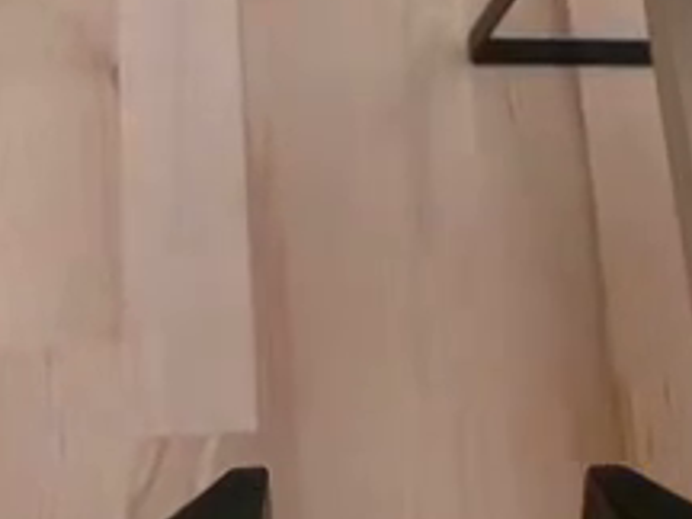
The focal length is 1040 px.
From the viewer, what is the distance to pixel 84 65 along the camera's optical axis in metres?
0.399

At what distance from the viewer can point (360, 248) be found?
397 mm

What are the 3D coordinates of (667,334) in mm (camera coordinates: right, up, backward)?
(126, -30, -408)

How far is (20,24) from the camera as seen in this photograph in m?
0.400

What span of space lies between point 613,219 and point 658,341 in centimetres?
5.1

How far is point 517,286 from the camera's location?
403mm

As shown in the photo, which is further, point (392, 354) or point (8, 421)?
point (392, 354)

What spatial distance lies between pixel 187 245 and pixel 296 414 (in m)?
0.074

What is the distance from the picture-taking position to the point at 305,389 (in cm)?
37.8

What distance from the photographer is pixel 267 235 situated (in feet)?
1.285

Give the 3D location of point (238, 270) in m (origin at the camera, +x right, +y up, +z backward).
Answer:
(-0.040, -0.005, -0.386)

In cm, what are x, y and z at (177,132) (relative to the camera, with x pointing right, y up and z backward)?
(-6.3, 4.7, -39.8)

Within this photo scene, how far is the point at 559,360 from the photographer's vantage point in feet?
1.305

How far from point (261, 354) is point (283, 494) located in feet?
0.168

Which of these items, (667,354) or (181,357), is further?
(667,354)

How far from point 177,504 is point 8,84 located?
0.167 m

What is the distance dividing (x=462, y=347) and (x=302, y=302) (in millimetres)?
62

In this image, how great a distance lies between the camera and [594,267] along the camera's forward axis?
16.19 inches

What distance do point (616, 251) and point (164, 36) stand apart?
19.5cm

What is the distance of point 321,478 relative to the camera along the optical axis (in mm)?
369
